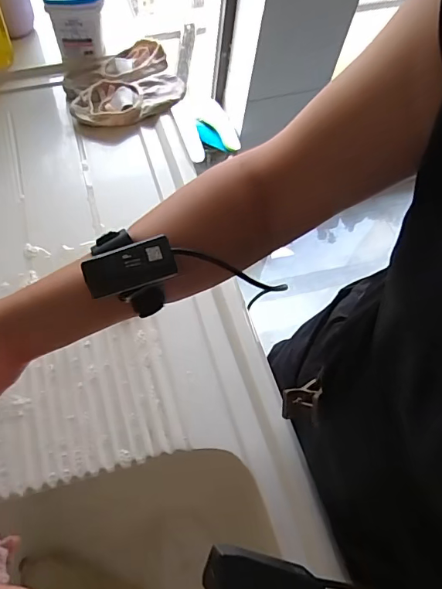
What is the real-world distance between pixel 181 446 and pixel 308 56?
1.144 meters

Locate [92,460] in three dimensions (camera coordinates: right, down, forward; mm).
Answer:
(-141, 179, 453)

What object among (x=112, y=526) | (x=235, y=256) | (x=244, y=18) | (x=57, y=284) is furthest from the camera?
(x=244, y=18)

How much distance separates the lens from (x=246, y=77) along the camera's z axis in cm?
149.1

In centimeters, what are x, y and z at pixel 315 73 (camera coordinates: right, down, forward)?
(24.9, -61.8, 130.9)

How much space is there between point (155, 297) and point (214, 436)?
0.185 m

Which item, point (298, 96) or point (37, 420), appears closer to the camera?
point (37, 420)

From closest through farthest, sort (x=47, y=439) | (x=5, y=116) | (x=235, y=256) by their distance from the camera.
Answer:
(x=235, y=256) → (x=47, y=439) → (x=5, y=116)

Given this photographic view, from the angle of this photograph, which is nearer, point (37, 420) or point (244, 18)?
point (37, 420)

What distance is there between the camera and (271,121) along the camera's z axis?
136.9cm

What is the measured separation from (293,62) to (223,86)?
30.7 cm

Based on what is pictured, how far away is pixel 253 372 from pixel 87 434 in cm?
20.2

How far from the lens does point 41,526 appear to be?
59.1 centimetres

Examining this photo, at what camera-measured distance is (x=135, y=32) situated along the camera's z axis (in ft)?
4.497

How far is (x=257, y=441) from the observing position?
479 mm

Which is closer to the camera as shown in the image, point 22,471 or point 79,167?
point 22,471

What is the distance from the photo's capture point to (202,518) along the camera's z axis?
2.138 feet

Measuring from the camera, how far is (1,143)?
67.7 cm

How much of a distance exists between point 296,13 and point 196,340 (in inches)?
37.08

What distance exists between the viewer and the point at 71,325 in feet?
1.192

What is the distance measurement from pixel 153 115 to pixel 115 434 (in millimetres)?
489

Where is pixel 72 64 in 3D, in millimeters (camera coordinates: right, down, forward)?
(-250, -377, 706)

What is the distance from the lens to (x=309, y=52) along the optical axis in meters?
1.237
